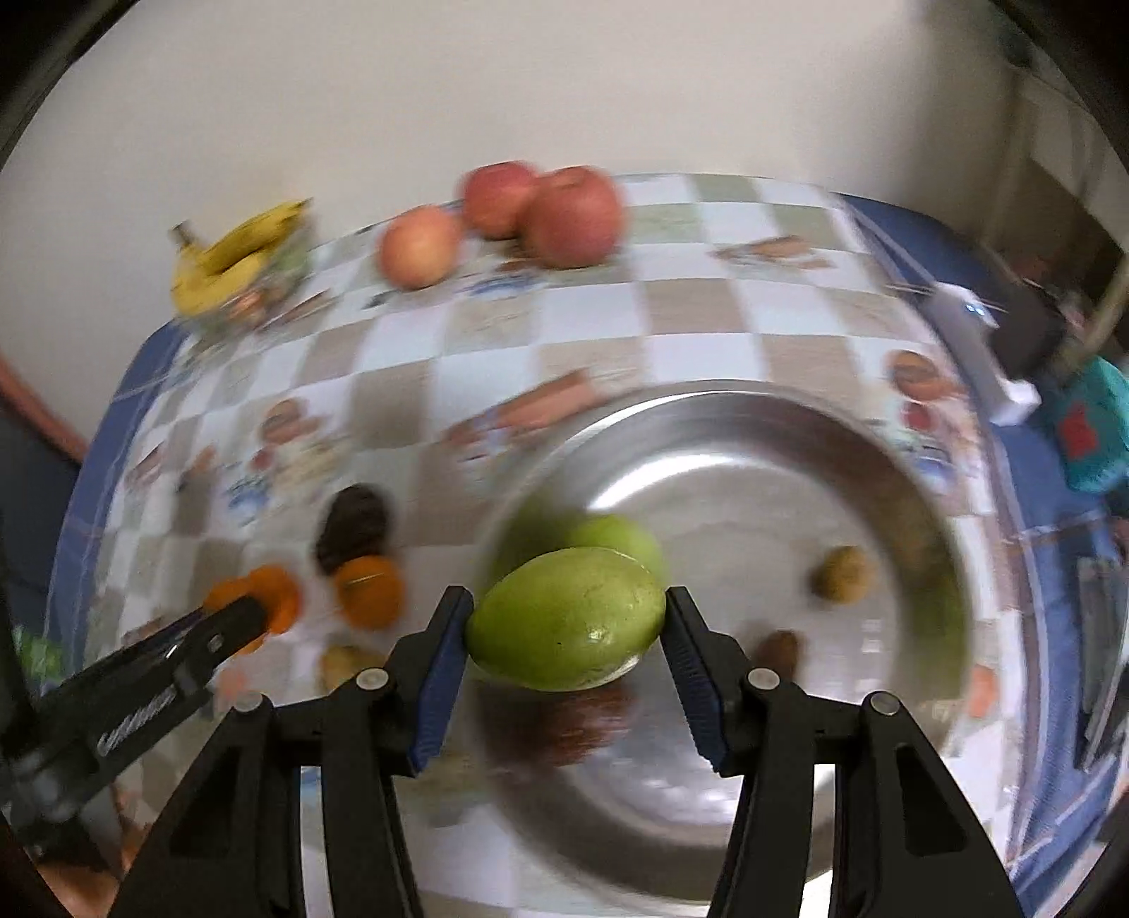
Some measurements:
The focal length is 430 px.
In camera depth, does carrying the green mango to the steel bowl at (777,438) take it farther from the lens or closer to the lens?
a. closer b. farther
b. farther
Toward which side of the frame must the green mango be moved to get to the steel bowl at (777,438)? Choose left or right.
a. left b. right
b. right
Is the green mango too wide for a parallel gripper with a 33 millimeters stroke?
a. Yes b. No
a. Yes
